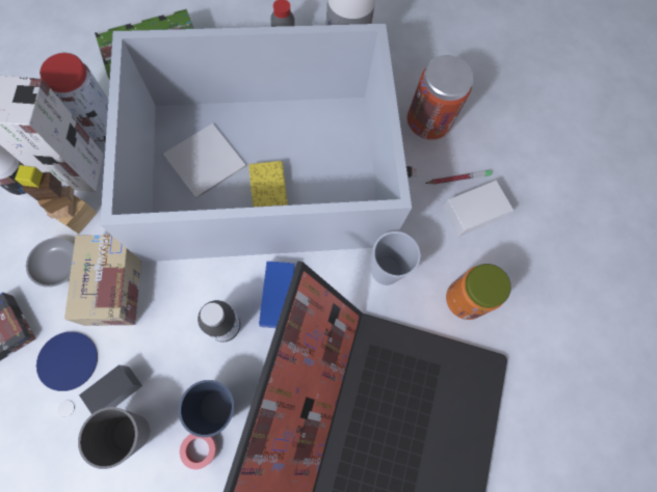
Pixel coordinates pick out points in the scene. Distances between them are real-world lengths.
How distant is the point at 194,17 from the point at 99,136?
1.001 ft

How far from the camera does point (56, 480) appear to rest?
0.673 meters

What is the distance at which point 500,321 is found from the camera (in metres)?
0.772

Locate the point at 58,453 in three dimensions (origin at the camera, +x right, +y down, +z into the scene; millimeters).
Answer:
(-381, 293, 683)

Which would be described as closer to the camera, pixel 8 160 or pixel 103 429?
pixel 103 429

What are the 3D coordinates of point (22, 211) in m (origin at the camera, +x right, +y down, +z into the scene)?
(-0.499, -0.057, 0.789)

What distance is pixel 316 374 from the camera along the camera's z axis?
2.090 feet

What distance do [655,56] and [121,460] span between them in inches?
45.63

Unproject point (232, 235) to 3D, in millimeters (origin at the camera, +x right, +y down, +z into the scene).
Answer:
(-136, -15, 686)

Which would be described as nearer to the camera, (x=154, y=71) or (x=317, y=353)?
(x=317, y=353)

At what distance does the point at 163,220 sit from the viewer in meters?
0.617

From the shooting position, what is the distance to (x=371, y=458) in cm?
68.9

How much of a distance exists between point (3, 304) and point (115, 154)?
294mm

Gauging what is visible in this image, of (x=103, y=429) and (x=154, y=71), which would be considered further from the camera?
(x=154, y=71)

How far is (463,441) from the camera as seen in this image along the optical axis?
70.3 centimetres

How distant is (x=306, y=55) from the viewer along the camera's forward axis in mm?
764

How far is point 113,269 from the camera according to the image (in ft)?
2.291

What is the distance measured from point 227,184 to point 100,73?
324 mm

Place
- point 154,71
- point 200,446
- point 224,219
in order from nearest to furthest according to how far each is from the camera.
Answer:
point 224,219, point 200,446, point 154,71

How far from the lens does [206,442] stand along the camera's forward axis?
69.7cm

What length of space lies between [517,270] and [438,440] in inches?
11.91

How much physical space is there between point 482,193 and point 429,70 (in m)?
0.216

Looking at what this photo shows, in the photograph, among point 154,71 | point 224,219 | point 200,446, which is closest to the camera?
point 224,219
